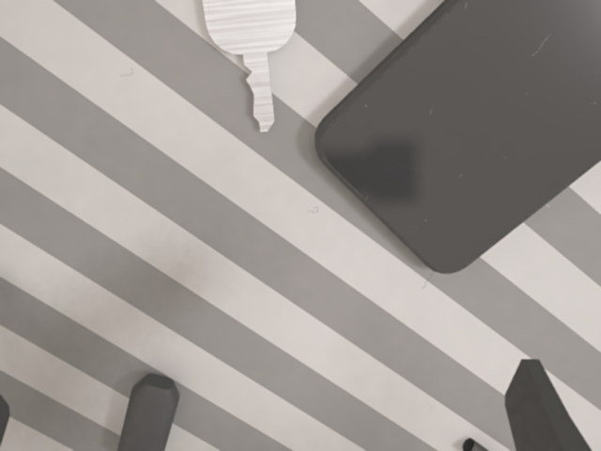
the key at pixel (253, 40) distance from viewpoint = 16.6 cm
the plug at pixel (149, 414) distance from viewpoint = 21.1 cm
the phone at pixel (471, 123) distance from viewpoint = 17.1 cm
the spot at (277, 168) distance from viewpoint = 18.5 cm
